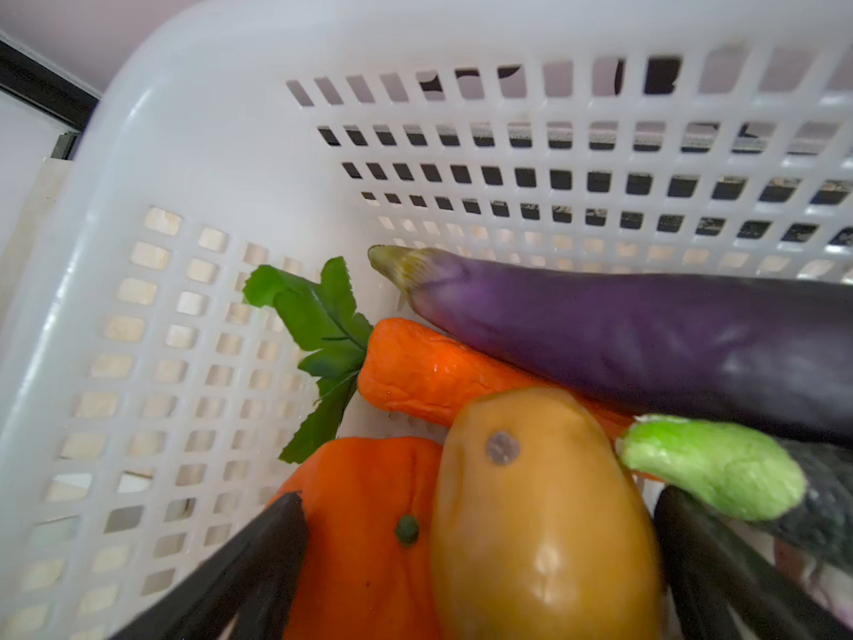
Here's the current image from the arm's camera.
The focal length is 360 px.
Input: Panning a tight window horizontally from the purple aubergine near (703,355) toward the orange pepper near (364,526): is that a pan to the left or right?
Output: left
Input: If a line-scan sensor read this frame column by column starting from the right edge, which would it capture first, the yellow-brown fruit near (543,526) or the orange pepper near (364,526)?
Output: the yellow-brown fruit
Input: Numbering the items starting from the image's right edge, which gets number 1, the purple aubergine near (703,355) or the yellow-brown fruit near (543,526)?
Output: the purple aubergine
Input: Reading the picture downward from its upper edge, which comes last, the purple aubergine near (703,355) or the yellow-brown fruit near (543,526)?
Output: the yellow-brown fruit
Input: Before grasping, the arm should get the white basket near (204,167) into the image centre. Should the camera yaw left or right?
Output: left
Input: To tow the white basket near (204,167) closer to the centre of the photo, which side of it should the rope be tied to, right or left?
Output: right
